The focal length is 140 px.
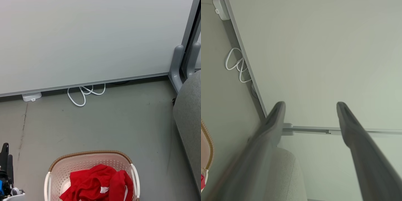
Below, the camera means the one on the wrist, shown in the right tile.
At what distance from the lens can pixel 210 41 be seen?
1.991ft

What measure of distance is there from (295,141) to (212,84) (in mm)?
692

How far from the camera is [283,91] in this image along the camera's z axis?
0.815m

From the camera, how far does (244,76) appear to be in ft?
2.743

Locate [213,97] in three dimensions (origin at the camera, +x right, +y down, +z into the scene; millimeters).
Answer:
(-385, -13, 630)

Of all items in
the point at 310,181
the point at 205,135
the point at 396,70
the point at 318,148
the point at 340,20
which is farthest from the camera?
the point at 310,181

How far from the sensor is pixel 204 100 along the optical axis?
0.593m

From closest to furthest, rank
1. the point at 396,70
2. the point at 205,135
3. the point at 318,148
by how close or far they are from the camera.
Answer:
the point at 205,135, the point at 396,70, the point at 318,148

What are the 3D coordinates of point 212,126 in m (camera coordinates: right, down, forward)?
(-0.386, 0.111, 0.629)

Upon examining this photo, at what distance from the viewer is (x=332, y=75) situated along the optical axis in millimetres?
694

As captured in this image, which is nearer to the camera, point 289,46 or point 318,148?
point 289,46

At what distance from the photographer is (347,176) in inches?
46.86

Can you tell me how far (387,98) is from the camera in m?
0.706

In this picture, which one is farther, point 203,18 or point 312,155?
point 312,155

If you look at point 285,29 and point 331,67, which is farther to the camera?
point 331,67

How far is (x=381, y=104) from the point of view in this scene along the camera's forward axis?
734 mm

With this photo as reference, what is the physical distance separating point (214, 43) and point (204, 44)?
2.16 inches

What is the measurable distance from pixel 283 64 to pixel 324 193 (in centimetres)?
142.9

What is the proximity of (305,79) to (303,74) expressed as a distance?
0.032 m

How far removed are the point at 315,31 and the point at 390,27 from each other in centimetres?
32.1

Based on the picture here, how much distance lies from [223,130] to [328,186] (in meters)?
1.158

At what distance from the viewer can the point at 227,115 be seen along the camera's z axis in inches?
28.10

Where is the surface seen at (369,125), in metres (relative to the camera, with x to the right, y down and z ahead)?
(0.437, 0.159, 0.839)
